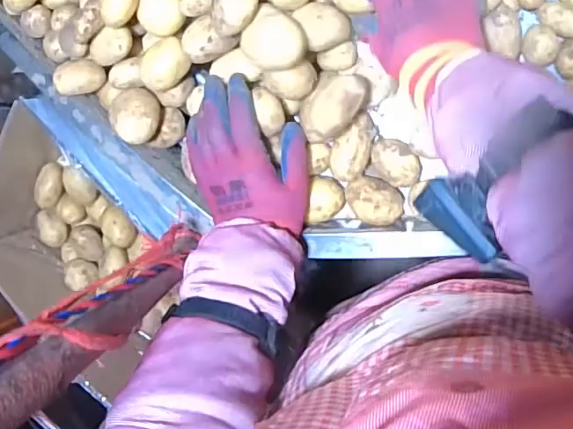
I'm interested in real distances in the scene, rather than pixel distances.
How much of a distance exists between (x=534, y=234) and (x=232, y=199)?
27.2 centimetres

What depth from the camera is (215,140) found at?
0.484 metres

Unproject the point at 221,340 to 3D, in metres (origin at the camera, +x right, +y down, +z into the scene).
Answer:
(-0.051, 0.092, 0.394)

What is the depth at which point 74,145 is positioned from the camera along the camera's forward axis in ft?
1.882

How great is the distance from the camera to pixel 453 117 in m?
0.343

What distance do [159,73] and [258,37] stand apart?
11.6 cm

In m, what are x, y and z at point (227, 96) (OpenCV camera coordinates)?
(-0.055, -0.103, 0.476)

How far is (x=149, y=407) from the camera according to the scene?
33.9cm

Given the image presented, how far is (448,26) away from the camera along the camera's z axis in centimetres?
36.9

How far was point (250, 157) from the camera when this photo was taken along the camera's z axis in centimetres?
47.4

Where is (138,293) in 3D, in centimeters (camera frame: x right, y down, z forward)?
(-11.2, 5.9, 39.4)

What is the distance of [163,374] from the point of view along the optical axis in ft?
1.181

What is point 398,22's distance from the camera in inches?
14.89

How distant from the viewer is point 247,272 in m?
0.434
